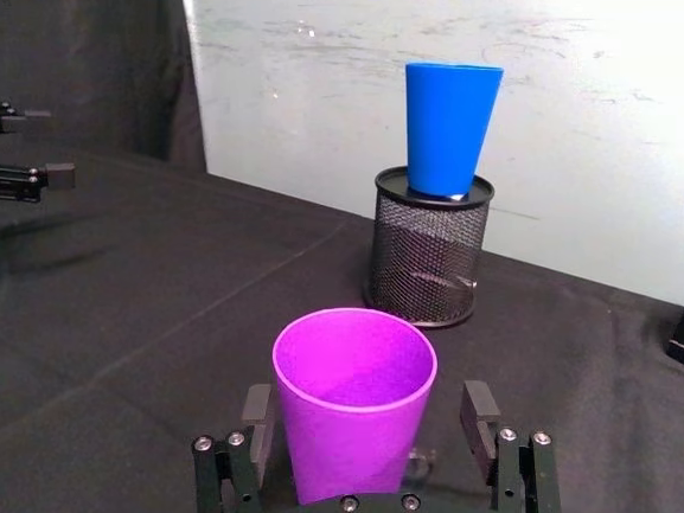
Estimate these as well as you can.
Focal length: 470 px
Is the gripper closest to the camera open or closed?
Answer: It's open.
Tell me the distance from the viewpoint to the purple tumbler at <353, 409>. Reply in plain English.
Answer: The purple tumbler at <353, 409> sits about 15.4 cm away.
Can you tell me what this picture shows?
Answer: A purple cup sits near a robot gripper on a dark cloth surface, with a blue cup on top of a black mesh container behind it.
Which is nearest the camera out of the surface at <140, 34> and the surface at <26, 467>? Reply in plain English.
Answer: Pretty sure it's the surface at <26, 467>.
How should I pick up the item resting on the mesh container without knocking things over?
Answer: Grip its sides gently and lift straight up.
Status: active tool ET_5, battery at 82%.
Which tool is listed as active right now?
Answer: ET_5
